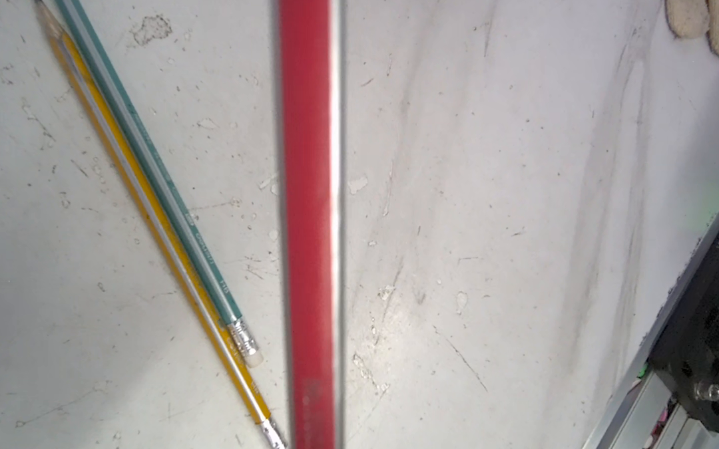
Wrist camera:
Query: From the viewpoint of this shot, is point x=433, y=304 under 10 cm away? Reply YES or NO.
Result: NO.
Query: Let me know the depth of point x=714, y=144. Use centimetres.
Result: Seen from the camera, point x=714, y=144 lies at a depth of 30.6 cm.
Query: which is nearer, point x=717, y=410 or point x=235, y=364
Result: Of point x=717, y=410 and point x=235, y=364, nearest the camera position is point x=235, y=364.
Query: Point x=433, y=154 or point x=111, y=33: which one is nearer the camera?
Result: Of point x=433, y=154 and point x=111, y=33, the shallower in depth is point x=111, y=33.
